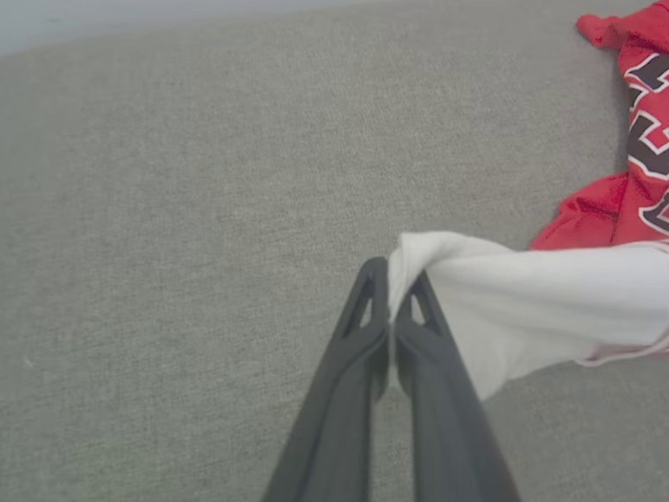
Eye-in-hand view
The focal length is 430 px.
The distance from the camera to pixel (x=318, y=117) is 29 cm.
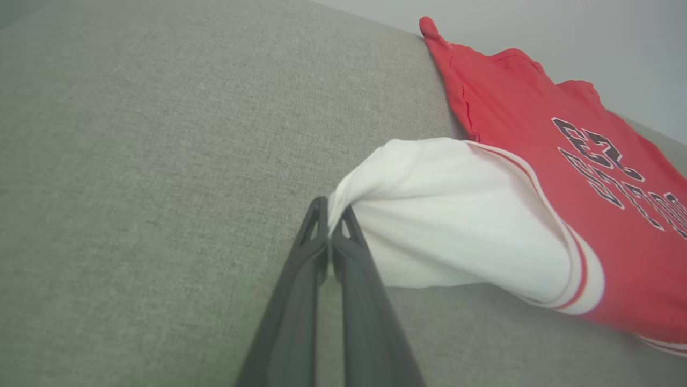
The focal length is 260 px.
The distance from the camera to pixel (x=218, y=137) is 17 cm.
